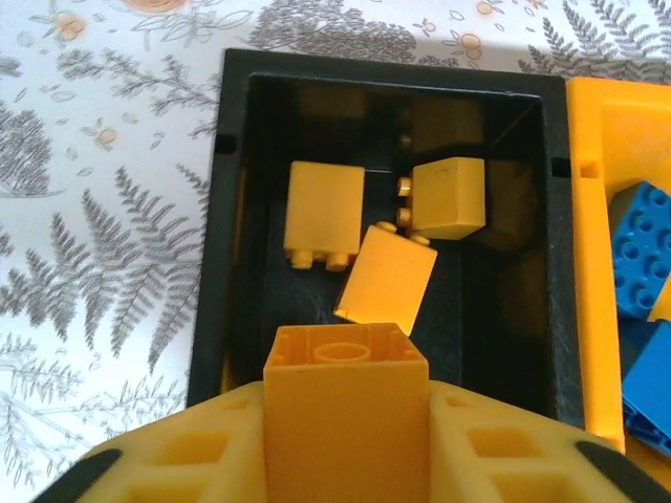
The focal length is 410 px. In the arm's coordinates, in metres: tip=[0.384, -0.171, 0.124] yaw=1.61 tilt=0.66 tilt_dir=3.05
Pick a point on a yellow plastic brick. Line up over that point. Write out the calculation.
Yellow plastic brick: pixel (344, 384)
Spot straight below the gripper: (346, 401)
Error right in the picture ≈ -0.003 m
Error up in the picture ≈ 0.006 m
Picture right, in the arm's axes = (cos(yaw), sin(yaw)) = (cos(1.61), sin(1.61)) = (-0.039, 0.999)
Picture up, in the arm's axes = (-sin(yaw), cos(yaw)) = (-0.999, -0.039)
Move = error right * picture right + error up * picture up = -0.003 * (-0.039, 0.999) + 0.006 * (-0.999, -0.039) = (-0.006, -0.003) m
Goal = tip + move = (0.384, -0.171) + (-0.006, -0.003) = (0.378, -0.174) m
Distance to move = sqrt((-0.006)^2 + (-0.003)^2) = 0.007 m
Already lined up (within 0.02 m)? 0.007 < 0.02, so yes
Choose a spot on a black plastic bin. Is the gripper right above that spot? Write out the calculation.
Black plastic bin: pixel (209, 261)
Spot straight below the gripper: (346, 401)
Error right in the picture ≈ -0.039 m
Error up in the picture ≈ 0.038 m
Picture right, in the arm's axes = (cos(yaw), sin(yaw)) = (cos(1.61), sin(1.61)) = (-0.039, 0.999)
Picture up, in the arm's axes = (-sin(yaw), cos(yaw)) = (-0.999, -0.039)
Move = error right * picture right + error up * picture up = -0.039 * (-0.039, 0.999) + 0.038 * (-0.999, -0.039) = (-0.036, -0.040) m
Goal = tip + move = (0.384, -0.171) + (-0.036, -0.040) = (0.348, -0.211) m
Distance to move = sqrt((-0.036)^2 + (-0.040)^2) = 0.054 m
Lined up (within 0.02 m)? 0.054 >= 0.02, so no
